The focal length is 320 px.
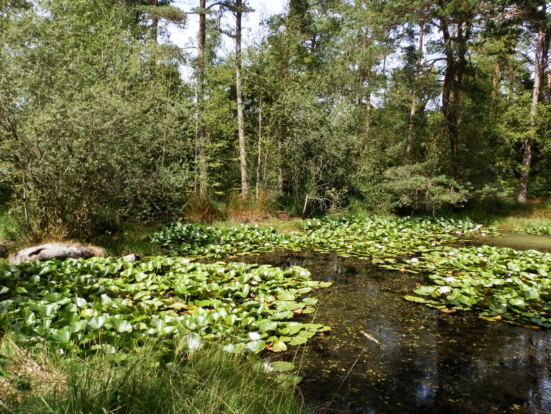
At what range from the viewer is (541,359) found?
2.50 meters

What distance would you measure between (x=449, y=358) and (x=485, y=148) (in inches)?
412

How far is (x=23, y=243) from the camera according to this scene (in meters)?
5.21

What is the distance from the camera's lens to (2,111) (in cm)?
489

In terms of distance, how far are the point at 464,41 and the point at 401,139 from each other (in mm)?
3555

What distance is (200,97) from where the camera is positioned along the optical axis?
11.9 metres

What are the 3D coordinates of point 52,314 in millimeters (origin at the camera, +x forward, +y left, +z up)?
(2439, 1710, -825)

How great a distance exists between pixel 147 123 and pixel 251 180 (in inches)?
207

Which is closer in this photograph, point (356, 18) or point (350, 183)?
point (356, 18)

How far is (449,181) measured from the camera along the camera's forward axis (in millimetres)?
10125

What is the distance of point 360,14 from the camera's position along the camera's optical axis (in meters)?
9.91

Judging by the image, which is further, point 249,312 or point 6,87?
point 6,87

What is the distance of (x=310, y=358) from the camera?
2.51m

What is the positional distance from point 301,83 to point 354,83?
2830 millimetres

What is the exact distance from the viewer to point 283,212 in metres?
11.9

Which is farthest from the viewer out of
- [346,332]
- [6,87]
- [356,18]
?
[356,18]

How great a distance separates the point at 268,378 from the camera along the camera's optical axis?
1907 mm

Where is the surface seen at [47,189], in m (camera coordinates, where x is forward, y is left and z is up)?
(5.28, 3.77, 0.29)

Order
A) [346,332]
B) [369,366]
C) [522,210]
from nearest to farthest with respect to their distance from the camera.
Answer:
[369,366] < [346,332] < [522,210]

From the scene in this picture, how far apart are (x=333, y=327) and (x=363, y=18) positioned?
1017 cm

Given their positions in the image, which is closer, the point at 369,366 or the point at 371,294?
the point at 369,366

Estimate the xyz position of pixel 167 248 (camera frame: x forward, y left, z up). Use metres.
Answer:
(6.47, 2.20, -0.83)

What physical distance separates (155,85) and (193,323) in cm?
1016
